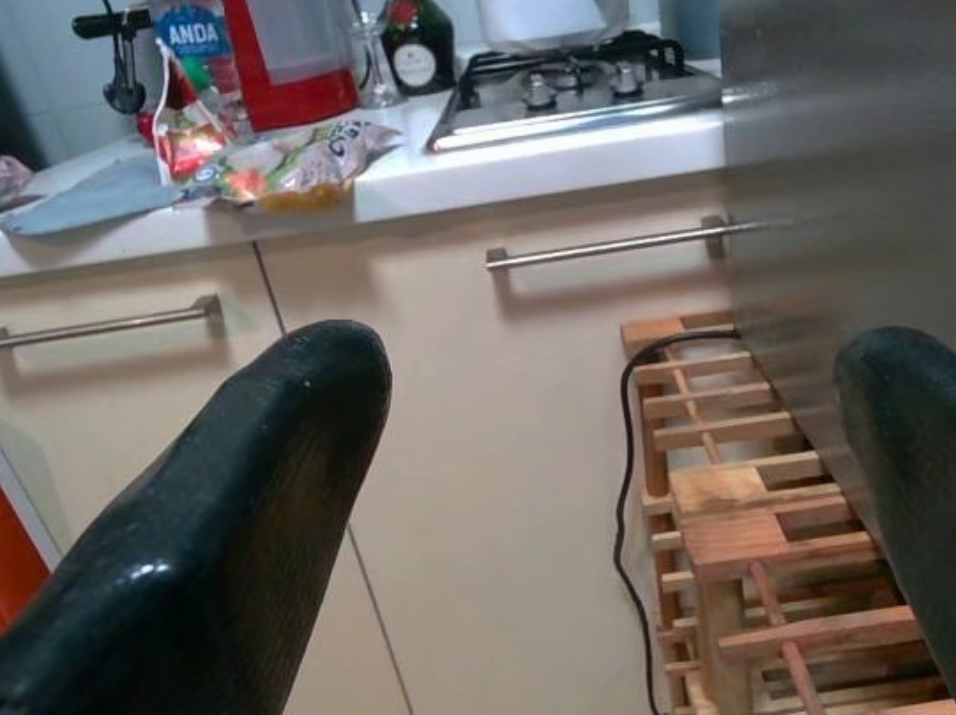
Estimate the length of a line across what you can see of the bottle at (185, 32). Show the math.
True size ≈ 5.5 cm
Endpoints: (163, 40), (224, 20)
Size in the image = √((224 - 163)² + (40 - 20)²) = 64 px
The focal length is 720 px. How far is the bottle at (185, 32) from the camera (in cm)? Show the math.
Depth = focal length × true size / size in the image = 720 × 5.5 / 64 = 61.9 cm
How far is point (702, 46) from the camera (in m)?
0.890
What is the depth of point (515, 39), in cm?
81.4
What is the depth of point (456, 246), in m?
0.588
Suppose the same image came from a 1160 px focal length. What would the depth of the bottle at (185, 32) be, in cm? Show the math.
Depth = focal length × true size / size in the image = 1160 × 5.5 / 64 = 99.7 cm
